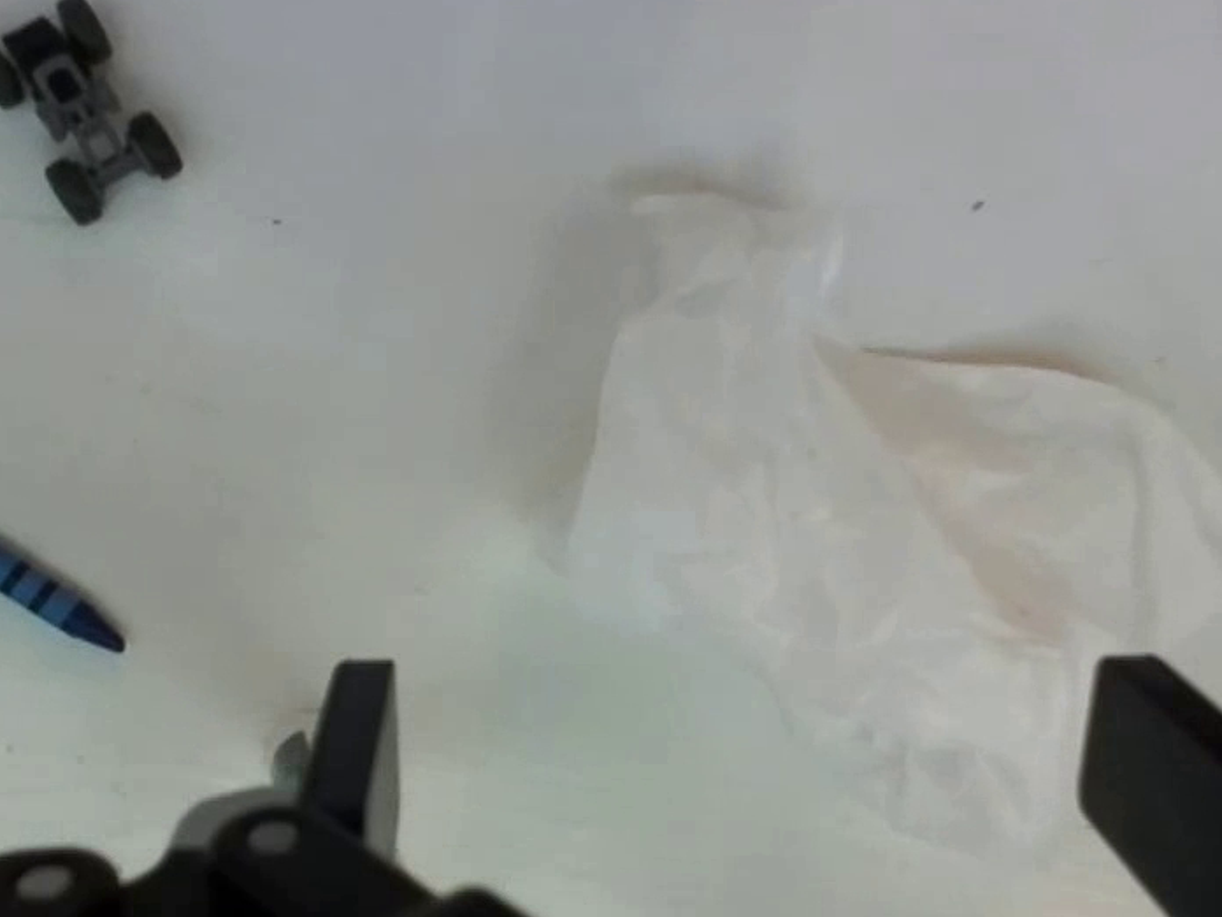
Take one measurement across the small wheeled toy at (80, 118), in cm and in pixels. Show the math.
True size: about 3.5 cm
Edges: (23, 24), (120, 183)
Size in the image = sqrt((120 - 23)^2 + (183 - 24)^2) = 186 px
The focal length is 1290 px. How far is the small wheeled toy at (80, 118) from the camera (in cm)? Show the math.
Depth = focal length * true size / size in the image = 1290 * 3.5 / 186 = 24.3 cm
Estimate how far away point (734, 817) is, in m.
0.311
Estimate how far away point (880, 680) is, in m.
0.258
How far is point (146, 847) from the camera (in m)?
0.279
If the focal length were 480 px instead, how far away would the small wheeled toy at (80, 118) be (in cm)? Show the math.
Depth = focal length * true size / size in the image = 480 * 3.5 / 186 = 9.0 cm
